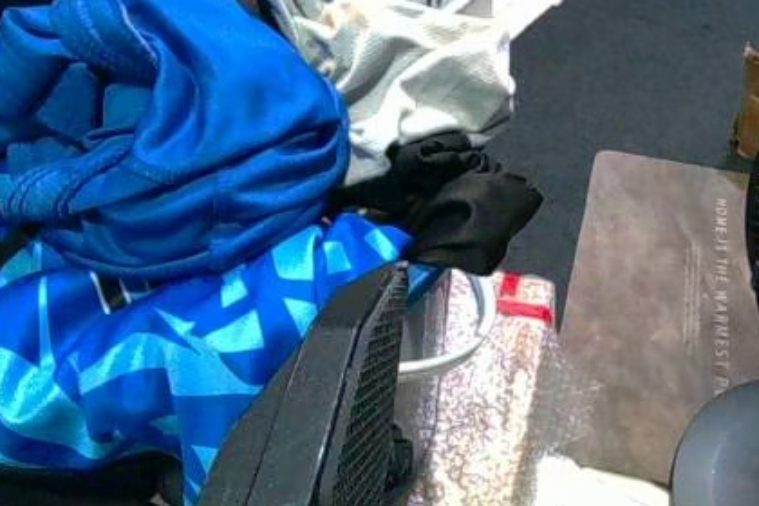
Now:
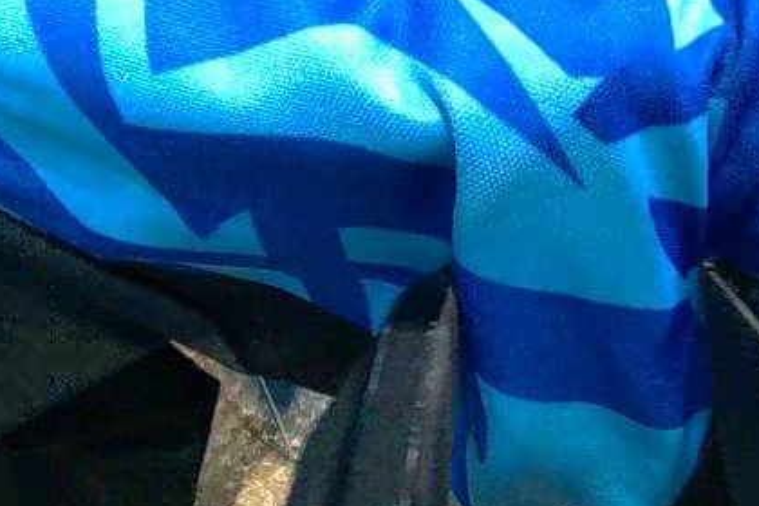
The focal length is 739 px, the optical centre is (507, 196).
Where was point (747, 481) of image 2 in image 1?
on the gripper
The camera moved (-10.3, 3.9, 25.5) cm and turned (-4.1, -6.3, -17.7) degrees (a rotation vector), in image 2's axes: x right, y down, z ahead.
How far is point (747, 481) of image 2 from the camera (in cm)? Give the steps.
Same point in image 1: it moves with the camera, so can't triangulate
Depth by eye ≈ 8.6 cm
